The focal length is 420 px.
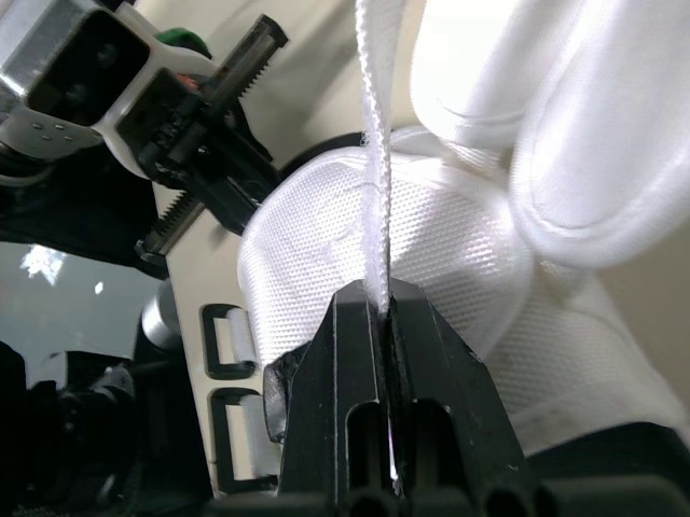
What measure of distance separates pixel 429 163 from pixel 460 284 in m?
0.044

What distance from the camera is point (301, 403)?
0.063 m

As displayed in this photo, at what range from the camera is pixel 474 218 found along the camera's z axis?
115 mm

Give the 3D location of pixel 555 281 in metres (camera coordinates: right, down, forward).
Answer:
(0.057, 0.006, 0.115)

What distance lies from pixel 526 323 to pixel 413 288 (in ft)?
0.103

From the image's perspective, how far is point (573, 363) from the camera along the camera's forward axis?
0.309ft

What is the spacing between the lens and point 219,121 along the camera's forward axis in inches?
6.90

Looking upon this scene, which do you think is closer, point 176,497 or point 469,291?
point 469,291

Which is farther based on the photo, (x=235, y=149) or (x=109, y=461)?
(x=109, y=461)

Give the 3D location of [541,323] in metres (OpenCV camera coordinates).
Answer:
(0.046, 0.015, 0.100)

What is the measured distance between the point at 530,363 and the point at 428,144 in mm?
96

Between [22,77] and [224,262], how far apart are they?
12.0cm

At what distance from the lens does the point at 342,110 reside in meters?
0.208

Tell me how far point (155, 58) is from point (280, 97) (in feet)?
0.290

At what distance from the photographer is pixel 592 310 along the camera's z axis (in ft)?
0.359

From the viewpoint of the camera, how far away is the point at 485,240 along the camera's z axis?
0.111 metres

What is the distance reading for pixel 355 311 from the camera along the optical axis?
7.8 centimetres

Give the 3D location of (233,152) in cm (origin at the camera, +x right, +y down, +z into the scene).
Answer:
(-4.9, -4.7, 18.2)

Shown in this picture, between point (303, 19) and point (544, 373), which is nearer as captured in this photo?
point (544, 373)

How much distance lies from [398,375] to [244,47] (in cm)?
14.4

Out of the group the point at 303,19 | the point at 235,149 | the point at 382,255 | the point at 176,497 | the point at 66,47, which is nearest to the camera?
the point at 382,255

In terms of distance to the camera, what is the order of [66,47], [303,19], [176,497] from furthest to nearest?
[176,497] → [303,19] → [66,47]

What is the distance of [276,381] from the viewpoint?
0.398 feet
